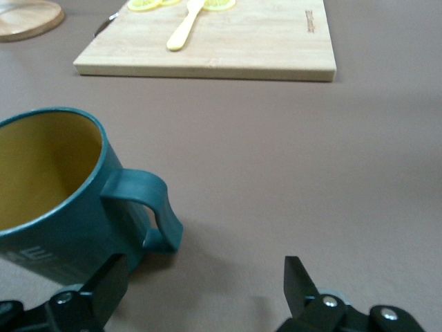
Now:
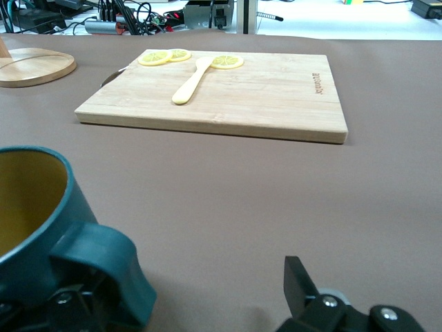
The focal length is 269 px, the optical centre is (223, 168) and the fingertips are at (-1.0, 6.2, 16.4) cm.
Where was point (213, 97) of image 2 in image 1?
[207, 41]
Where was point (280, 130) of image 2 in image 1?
[272, 71]
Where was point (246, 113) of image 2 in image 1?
[240, 56]
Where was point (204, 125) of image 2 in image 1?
[199, 70]
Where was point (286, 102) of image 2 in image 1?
[278, 42]
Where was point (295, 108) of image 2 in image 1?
[287, 48]
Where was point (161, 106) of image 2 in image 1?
[157, 53]
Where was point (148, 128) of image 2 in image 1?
[146, 77]
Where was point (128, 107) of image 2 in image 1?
[125, 56]
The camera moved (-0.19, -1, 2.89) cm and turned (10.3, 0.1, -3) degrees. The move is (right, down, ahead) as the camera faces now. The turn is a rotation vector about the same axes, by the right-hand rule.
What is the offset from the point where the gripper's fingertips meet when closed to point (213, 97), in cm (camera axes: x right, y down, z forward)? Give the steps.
In image 1: (207, 41)
Lens distortion: small
Without the rotation = (207, 41) rotated by (-10.3, -0.1, 3) degrees = (213, 95)
Parallax in y = 95 − 97 = -2 px, too small to triangulate
Depth ≈ 35.1 cm
Right of the camera ≈ -1.2 cm
Down from the camera ≈ -9.4 cm
From the fingertips = (right, down, depth) − fingertips = (-1.2, -9.4, 35.1) − (-1.0, 6.2, 16.4) = (-0.2, -15.6, 18.7) cm
Would closing now pinch that exact spot? no
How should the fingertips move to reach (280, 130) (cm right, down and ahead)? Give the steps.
In image 1: (272, 71)
Lens distortion: small
Without the rotation = (272, 71) rotated by (-10.3, -0.1, 3) degrees = (273, 125)
Parallax in x = 273 − 280 = -7 px, too small to triangulate
Depth ≈ 29.7 cm
Right of the camera = (x − centre x) × depth ÷ focal length = (280 − 223) × 29.7 ÷ 269 = 6.3 cm
Down from the camera = (y − centre y) × depth ÷ focal length = (130 − 168) × 29.7 ÷ 269 = -4.2 cm
From the fingertips = (right, down, depth) − fingertips = (6.3, -4.2, 29.7) − (-1.0, 6.2, 16.4) = (7.3, -10.4, 13.3) cm
Would closing now pinch that exact spot? no
